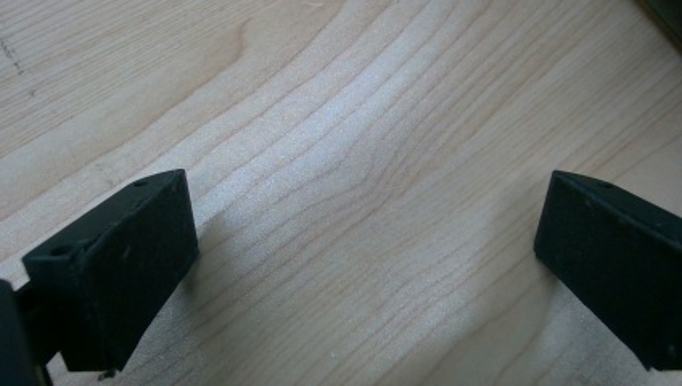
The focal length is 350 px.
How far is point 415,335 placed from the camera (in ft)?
0.290

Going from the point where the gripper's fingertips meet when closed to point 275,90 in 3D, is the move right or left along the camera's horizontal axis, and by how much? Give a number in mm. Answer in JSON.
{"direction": "left", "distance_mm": 31}

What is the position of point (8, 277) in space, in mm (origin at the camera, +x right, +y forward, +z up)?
(-89, 93, -23)

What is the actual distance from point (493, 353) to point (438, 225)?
0.035m

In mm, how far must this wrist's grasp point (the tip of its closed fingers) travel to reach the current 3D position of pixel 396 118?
27

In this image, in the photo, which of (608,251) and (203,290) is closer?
(608,251)

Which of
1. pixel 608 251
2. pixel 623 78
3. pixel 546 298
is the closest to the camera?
pixel 608 251

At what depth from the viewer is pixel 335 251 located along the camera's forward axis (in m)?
0.096

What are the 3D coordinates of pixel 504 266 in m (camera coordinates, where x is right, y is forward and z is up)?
(0.044, 0.095, -0.020)

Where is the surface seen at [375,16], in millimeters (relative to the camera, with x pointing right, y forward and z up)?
(13, 128, 65)

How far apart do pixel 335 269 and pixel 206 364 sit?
0.129 feet

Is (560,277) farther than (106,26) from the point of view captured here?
No

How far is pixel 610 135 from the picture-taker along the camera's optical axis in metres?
0.110

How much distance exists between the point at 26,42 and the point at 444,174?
15.0 centimetres

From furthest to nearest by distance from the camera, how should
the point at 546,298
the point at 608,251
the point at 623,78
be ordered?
1. the point at 623,78
2. the point at 546,298
3. the point at 608,251

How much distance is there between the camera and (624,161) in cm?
10.7

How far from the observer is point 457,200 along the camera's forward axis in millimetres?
102

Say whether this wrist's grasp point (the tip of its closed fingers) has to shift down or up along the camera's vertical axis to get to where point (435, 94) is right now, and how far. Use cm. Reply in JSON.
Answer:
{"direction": "up", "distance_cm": 3.5}

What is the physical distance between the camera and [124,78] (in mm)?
117

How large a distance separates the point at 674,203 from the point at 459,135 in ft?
0.213

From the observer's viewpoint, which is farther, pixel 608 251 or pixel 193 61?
pixel 193 61

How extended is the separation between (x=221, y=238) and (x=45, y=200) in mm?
54

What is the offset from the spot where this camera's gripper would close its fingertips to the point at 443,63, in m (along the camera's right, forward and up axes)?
(0.025, 0.009, 0.047)

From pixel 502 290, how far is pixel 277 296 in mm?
60

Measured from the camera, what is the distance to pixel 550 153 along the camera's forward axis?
0.108 meters

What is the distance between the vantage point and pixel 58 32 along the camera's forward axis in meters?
0.124

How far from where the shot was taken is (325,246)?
0.097 metres
